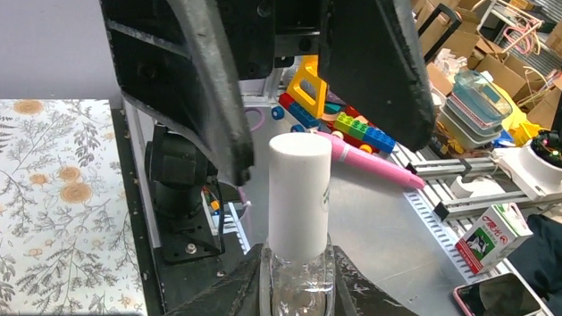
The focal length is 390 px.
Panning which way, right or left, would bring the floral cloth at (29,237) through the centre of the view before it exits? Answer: left
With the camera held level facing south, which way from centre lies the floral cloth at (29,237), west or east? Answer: east
